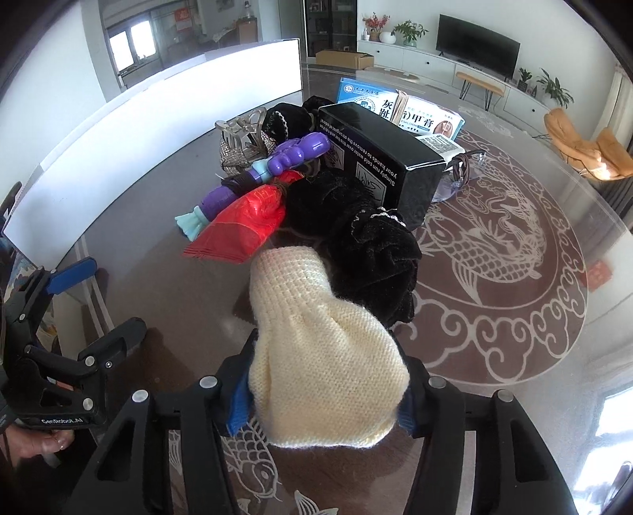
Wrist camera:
Question: What's the distance to point 215,402 from the camera position?
Answer: Approx. 67 mm

Question: How far into the scene is point 434,309, counting from the camera?
Answer: Approx. 134 mm

Question: Find the real distance, not the image one, between point 221,254 and point 308,395.
Answer: Approx. 75 mm

Question: closest to cam between point 308,395 and point 364,77?
Answer: Point 308,395

Question: More than 730 mm between the camera and point 496,100? Write 1 for yes and 0 for no.
Answer: 1

Question: Which is farther from the spot the photo was taken from, point 151,225 or point 221,254?
Answer: Point 151,225

Question: From point 215,402, how far is point 496,100?
Answer: Approx. 2855 mm

